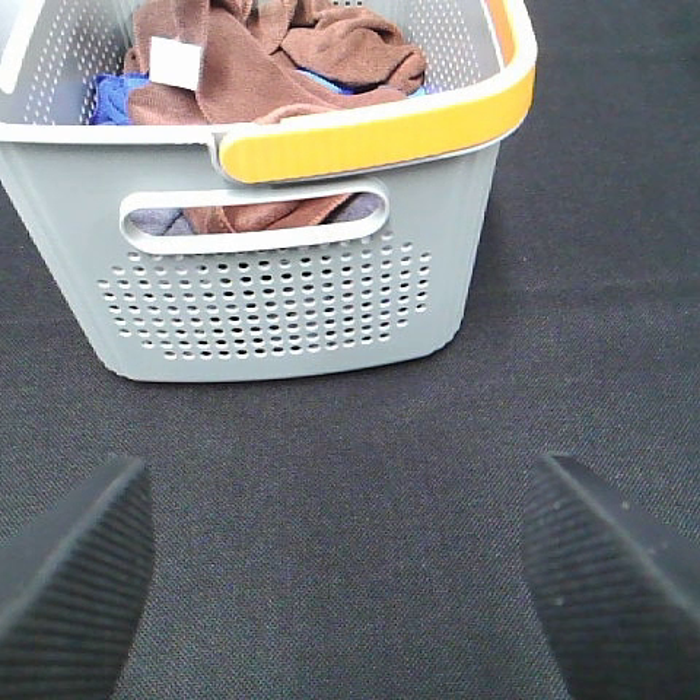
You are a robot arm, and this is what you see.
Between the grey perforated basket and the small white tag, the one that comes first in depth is the grey perforated basket.
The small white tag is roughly 1.3in across.
